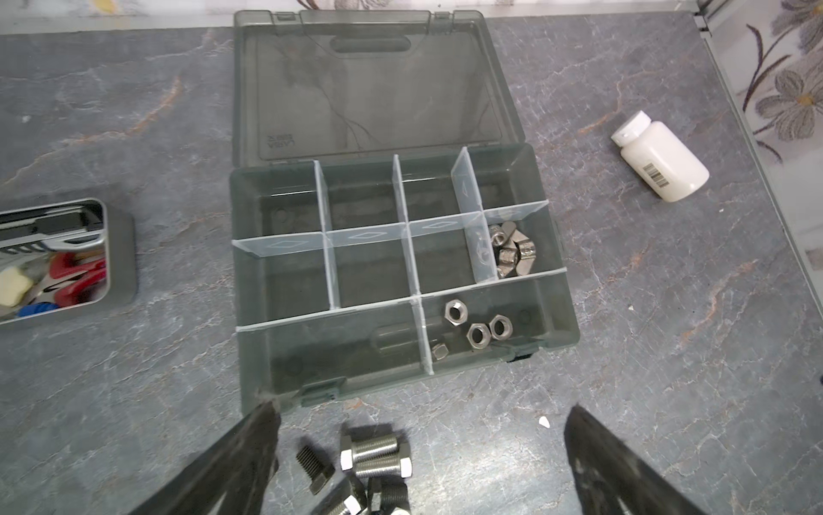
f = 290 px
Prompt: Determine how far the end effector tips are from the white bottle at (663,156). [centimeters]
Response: 40.7 cm

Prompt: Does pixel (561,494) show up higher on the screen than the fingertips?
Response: No

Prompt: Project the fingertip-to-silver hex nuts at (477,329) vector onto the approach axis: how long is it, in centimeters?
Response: 17.1 cm

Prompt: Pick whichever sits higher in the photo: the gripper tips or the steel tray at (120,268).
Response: The steel tray at (120,268)

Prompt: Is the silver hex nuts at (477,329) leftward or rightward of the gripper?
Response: Right

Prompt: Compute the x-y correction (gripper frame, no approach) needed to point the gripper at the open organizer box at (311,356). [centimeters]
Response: Left 10.2 cm, then down 11.7 cm

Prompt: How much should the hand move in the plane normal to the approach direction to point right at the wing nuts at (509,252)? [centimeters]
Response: Right 9.7 cm, then down 4.8 cm

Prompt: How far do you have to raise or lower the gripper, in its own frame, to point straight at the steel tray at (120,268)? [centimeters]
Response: Down 3.4 cm

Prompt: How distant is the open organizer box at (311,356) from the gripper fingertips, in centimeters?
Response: 21.0 cm

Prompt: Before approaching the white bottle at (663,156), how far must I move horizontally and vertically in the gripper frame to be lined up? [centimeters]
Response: Right 28.7 cm, then up 3.2 cm

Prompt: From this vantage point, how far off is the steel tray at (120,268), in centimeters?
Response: 24.9 cm

